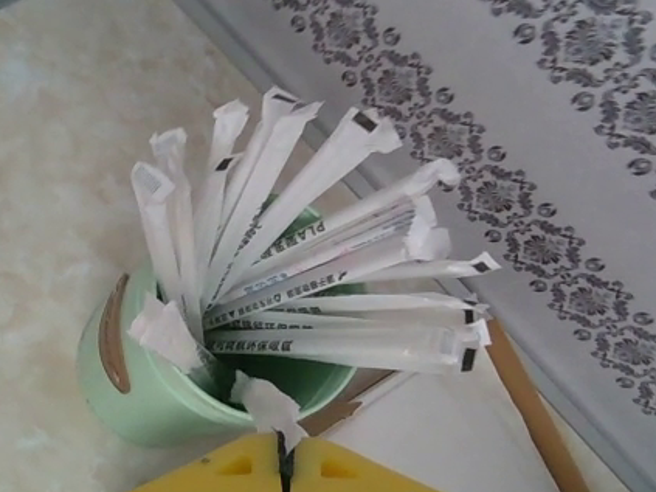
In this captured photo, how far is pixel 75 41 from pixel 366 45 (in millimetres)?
218

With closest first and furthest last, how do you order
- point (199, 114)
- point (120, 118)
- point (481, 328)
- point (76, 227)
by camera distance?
point (481, 328)
point (76, 227)
point (120, 118)
point (199, 114)

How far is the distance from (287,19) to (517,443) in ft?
1.244

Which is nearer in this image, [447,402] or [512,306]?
[447,402]

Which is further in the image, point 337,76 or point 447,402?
point 337,76

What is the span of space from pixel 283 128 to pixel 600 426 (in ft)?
1.630

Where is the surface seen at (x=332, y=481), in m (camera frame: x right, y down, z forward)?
(0.001, 0.029, 0.076)

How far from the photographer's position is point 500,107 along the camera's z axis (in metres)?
0.451

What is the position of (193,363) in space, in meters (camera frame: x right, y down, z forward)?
(-0.053, 0.046, 0.235)

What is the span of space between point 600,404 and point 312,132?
1.206 feet

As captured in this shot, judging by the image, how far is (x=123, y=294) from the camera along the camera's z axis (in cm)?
28.9

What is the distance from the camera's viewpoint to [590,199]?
0.460 m

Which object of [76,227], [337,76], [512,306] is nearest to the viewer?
[76,227]

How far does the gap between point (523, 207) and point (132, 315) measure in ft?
1.113

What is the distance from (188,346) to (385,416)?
238mm

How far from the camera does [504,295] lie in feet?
1.854

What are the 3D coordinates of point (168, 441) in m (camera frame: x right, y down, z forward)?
(-0.090, 0.110, 0.338)

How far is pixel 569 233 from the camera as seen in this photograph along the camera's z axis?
488 mm

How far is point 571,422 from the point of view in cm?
57.4

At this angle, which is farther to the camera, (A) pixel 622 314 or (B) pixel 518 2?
(A) pixel 622 314

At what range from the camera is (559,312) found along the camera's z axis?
0.544 m

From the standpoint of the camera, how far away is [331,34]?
0.485 meters

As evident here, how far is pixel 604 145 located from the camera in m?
0.429
